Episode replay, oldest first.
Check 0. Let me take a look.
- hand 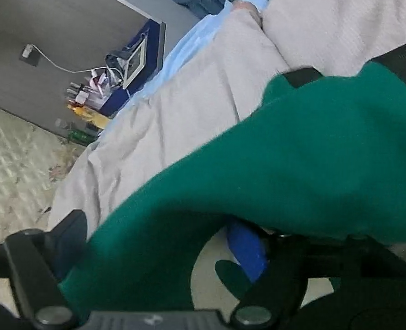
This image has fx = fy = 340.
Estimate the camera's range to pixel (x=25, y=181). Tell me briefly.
Roughly 103.3 centimeters from the viewpoint.

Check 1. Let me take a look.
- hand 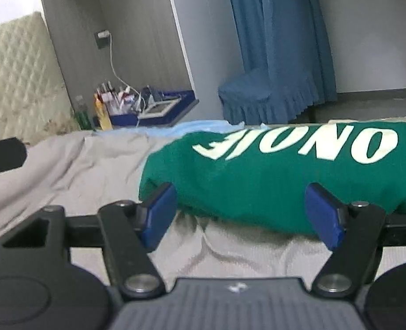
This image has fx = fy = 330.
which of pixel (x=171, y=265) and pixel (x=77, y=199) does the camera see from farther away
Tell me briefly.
It would be pixel (x=77, y=199).

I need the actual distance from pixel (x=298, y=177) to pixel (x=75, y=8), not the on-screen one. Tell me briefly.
Somewhere around 143.4 centimeters.

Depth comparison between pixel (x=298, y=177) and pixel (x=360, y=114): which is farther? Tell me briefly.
I think pixel (x=360, y=114).

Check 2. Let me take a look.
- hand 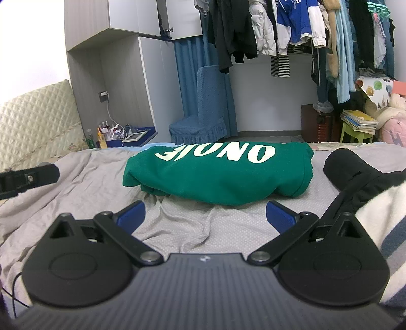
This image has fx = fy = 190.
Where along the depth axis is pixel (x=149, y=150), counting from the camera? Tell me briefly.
57.4 centimeters.

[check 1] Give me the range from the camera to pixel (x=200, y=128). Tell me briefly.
Estimated at 100.5 centimeters.

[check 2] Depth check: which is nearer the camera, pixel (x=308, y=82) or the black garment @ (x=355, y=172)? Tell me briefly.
The nearer one is the black garment @ (x=355, y=172).

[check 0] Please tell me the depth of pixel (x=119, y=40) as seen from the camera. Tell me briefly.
The depth is 132.1 centimeters.

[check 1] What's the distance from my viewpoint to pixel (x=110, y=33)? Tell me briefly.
It's roughly 157.2 centimeters from the lens.

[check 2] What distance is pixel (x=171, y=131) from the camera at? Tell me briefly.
Roughly 174.5 centimeters.

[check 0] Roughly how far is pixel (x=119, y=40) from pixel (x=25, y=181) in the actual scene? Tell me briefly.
It comes to 70.0 centimeters.

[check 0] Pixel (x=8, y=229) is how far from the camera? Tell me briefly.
That's 92.7 centimeters.

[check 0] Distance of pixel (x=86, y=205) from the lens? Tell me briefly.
I'd say 73.0 centimeters.

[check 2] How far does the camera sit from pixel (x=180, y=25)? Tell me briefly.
It's 168.3 centimeters away.

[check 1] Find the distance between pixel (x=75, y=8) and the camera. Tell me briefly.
I'd estimate 137.9 centimeters.

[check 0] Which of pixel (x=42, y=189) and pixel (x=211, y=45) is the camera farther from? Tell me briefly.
Pixel (x=42, y=189), by depth.

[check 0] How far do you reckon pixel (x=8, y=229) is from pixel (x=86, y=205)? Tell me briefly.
My estimate is 41.4 centimeters.

